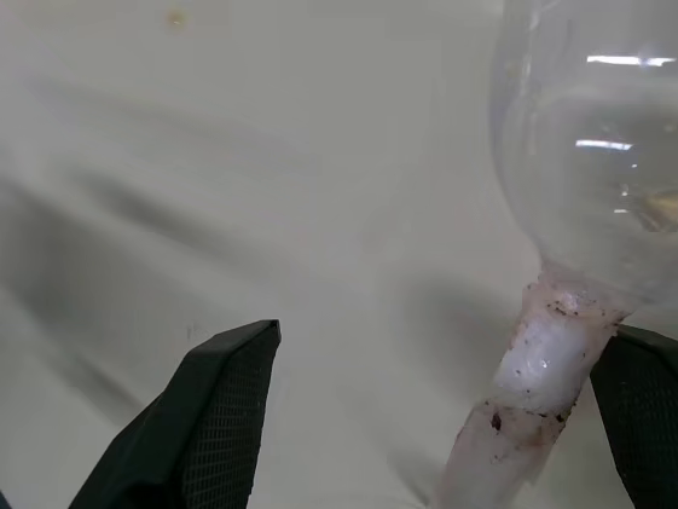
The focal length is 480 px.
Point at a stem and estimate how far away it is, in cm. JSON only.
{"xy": [526, 387], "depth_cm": 8.8}
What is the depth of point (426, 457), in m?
0.151
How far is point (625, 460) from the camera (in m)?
0.083
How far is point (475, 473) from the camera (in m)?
0.089
